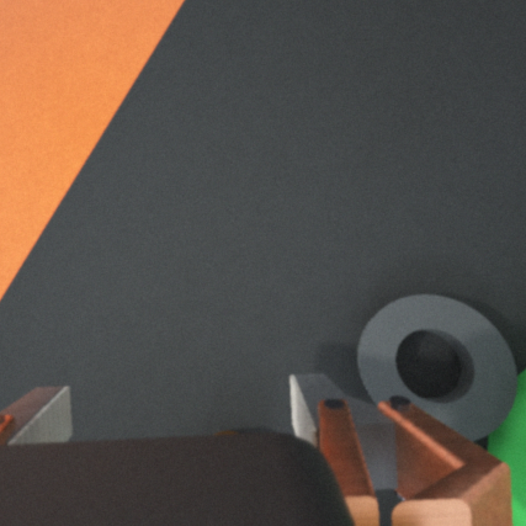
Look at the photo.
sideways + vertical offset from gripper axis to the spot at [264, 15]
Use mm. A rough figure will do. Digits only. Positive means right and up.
40, 213

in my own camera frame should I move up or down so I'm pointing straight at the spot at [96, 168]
up

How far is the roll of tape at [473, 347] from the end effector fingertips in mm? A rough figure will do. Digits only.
136

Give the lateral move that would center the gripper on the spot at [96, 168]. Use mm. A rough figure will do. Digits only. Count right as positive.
-88

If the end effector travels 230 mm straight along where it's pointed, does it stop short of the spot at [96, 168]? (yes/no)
no

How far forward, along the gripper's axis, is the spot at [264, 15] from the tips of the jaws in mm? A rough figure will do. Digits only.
177

